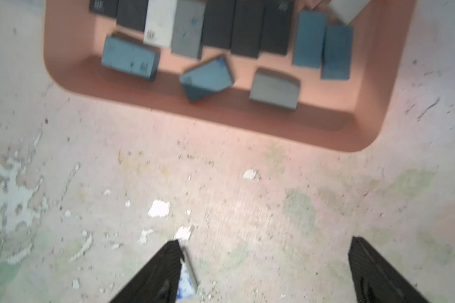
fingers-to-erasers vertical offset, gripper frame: up by 7.5cm
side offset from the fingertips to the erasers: left by 3.7cm
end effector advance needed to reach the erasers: 14.6cm
